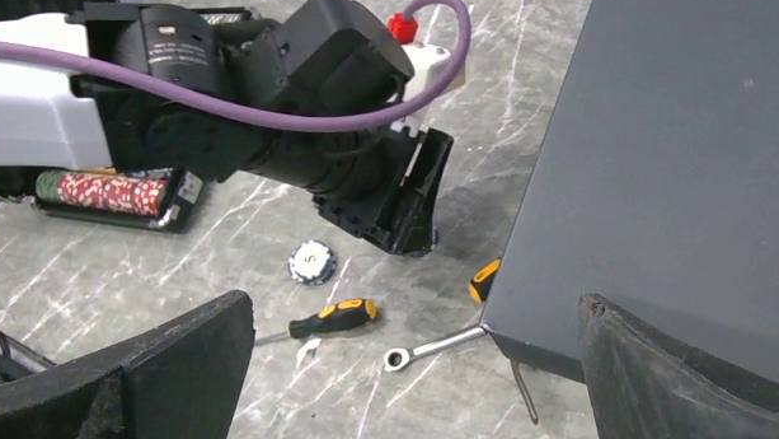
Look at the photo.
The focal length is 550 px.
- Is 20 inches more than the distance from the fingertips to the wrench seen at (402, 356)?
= yes
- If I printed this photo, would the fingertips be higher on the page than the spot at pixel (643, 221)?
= no
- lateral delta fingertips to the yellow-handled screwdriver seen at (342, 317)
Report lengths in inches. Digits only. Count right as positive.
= -3.0
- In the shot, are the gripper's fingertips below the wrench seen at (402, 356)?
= no
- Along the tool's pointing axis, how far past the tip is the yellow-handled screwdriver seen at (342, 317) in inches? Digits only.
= 7.0
